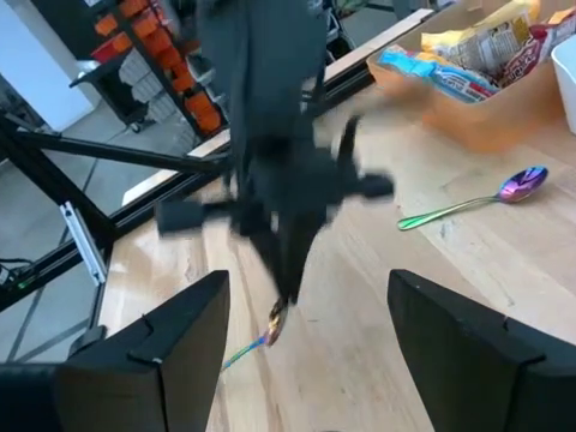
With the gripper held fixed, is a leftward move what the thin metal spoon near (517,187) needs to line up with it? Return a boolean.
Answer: True
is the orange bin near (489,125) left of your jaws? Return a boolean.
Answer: False
